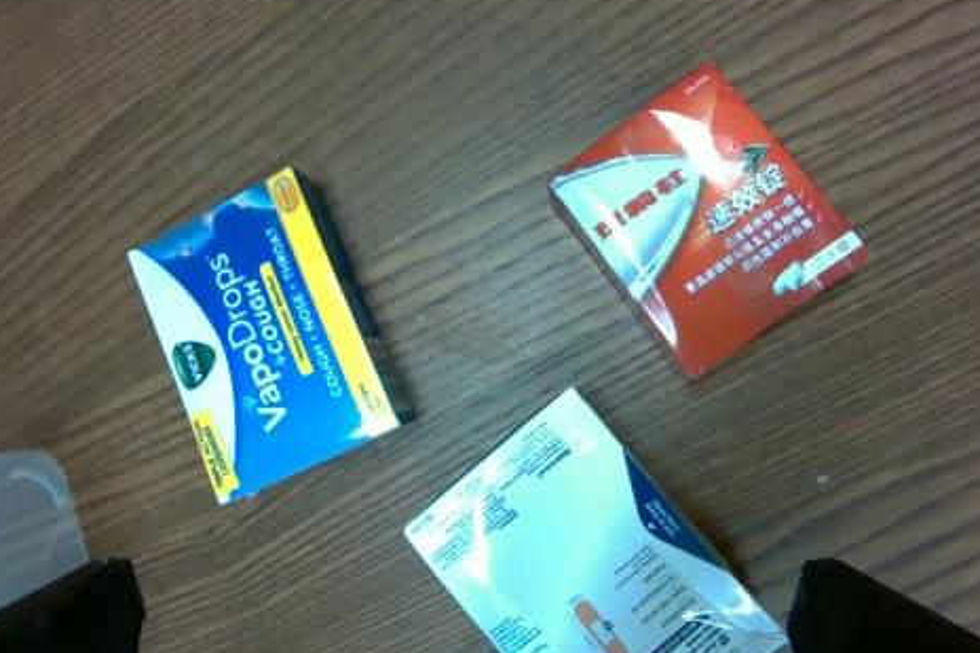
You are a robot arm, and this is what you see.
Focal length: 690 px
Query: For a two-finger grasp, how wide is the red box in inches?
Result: The red box is approximately 2.8 in in width.
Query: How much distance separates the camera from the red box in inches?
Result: The distance between the lens and the red box is 9.2 in.
